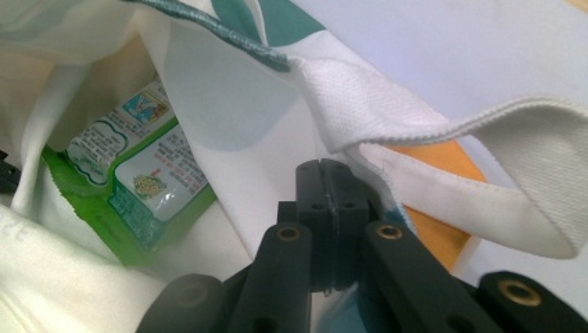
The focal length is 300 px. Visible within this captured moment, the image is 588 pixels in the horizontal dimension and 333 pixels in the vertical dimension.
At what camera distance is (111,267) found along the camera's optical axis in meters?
0.149

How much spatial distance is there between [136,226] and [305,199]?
0.407 feet

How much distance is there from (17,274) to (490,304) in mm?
201

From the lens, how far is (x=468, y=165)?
14.2 cm

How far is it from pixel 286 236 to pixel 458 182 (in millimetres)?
62

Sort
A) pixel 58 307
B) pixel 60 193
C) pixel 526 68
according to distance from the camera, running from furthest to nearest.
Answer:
pixel 526 68, pixel 60 193, pixel 58 307

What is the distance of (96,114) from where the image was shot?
0.214 metres

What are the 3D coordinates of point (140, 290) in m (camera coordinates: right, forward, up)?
(-0.075, 0.147, -0.061)

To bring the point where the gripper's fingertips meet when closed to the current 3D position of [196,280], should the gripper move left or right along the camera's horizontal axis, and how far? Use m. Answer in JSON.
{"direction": "left", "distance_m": 0.028}

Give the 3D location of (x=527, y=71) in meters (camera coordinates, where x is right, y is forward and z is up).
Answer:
(0.166, 0.212, 0.067)

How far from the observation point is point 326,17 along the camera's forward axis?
10.38 inches

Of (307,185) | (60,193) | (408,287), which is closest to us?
(408,287)

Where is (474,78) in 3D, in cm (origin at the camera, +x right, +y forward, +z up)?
(13.0, 21.5, 6.3)

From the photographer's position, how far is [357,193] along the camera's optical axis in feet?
0.275

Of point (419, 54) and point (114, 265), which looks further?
point (419, 54)

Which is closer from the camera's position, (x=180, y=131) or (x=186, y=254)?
(x=186, y=254)

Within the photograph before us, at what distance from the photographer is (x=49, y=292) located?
14.5cm

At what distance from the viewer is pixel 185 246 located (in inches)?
6.60

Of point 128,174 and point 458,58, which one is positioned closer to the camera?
point 128,174

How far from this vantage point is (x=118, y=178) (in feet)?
0.557

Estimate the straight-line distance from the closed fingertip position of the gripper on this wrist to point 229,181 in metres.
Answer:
0.065

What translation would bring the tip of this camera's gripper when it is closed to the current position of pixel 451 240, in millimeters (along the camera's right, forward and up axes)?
(51, 2, -22)

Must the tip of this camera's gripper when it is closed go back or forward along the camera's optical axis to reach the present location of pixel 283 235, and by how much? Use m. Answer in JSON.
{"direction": "back", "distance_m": 0.039}

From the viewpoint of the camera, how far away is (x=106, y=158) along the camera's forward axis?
17.7cm

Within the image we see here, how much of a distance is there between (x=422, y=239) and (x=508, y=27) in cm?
21.4

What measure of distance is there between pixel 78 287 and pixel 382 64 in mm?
236

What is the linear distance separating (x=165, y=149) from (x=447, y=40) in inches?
8.73
